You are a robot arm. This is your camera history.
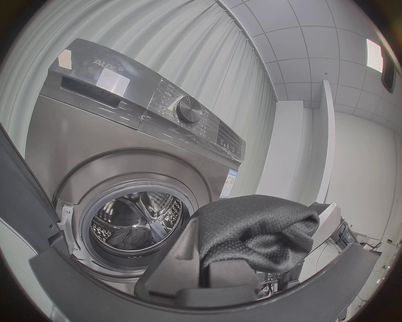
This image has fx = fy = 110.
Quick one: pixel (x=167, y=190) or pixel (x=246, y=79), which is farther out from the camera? pixel (x=246, y=79)
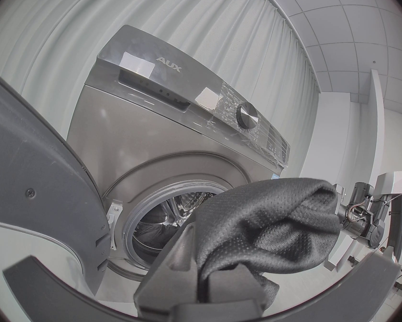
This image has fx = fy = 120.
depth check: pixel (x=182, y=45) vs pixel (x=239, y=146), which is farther pixel (x=182, y=45)
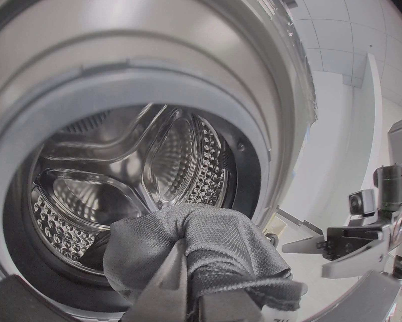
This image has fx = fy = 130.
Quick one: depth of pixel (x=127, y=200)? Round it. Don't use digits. thirty-five centimetres
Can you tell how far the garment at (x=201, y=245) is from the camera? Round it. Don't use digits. six centimetres
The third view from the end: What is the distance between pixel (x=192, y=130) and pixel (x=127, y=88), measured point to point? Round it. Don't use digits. fifteen centimetres
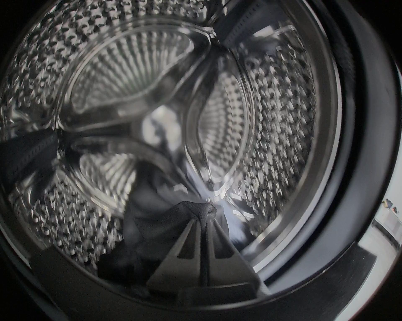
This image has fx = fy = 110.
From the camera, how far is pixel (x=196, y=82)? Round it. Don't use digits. nineteen centimetres
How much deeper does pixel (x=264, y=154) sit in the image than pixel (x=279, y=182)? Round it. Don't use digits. five centimetres
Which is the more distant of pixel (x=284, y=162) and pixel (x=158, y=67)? pixel (x=284, y=162)
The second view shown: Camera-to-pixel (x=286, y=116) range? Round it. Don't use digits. one hundred twenty-nine centimetres
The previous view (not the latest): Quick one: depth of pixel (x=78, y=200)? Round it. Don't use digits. twenty-seven centimetres
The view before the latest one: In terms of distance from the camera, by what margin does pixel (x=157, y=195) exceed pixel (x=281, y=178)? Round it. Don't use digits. twenty centimetres
